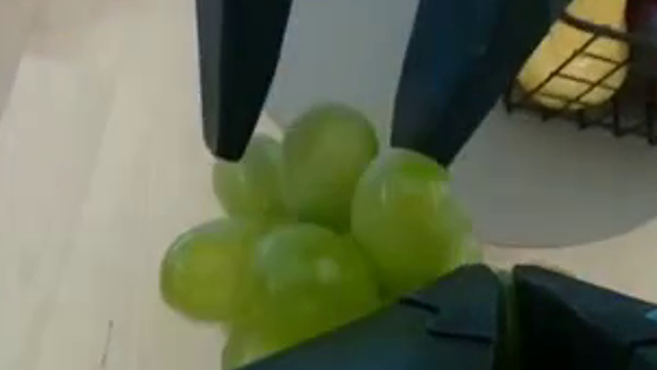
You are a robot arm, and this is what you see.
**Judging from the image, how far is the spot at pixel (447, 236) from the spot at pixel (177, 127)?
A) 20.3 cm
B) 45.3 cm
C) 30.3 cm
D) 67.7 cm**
C)

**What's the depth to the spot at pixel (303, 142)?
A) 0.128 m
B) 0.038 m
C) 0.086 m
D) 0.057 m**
A)

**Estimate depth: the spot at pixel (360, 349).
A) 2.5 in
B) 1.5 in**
A)

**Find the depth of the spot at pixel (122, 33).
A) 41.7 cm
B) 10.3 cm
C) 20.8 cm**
A)

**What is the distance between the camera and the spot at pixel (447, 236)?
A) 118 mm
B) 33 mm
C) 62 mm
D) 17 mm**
A)

